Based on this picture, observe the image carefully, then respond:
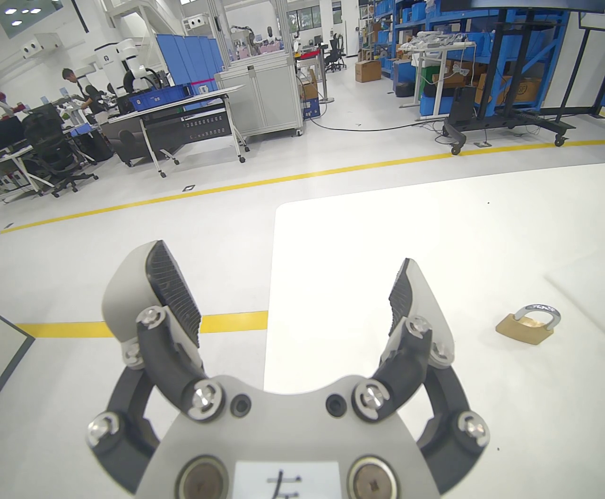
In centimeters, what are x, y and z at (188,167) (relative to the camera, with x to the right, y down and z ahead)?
(-137.5, -106.6, 289.2)

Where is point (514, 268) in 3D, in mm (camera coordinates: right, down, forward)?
(320, 27, 311)

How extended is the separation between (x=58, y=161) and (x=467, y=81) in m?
5.391

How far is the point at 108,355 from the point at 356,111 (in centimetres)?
402.3

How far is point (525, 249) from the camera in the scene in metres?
0.328

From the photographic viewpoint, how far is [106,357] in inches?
46.51

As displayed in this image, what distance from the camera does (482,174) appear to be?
1703 millimetres

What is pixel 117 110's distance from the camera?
2889 millimetres

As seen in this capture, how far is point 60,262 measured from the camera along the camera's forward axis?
1888 mm

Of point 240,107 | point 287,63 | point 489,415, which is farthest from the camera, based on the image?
point 240,107

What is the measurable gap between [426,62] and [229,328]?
3.773 m

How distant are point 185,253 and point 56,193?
3.311m

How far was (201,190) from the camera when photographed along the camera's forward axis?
2348mm

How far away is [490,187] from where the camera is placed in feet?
1.458

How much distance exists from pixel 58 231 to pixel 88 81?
7.997ft

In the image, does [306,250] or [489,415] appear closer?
[489,415]

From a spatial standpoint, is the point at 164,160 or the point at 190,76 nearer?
the point at 164,160

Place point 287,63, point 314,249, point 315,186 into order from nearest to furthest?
1. point 314,249
2. point 315,186
3. point 287,63

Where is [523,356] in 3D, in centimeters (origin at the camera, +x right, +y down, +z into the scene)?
(25.9, 12.1, 23.4)

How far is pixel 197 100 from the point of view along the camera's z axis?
2283mm

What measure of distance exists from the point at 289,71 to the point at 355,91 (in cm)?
241.6

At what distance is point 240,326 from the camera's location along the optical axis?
1174 millimetres

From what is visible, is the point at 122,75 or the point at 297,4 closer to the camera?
the point at 122,75
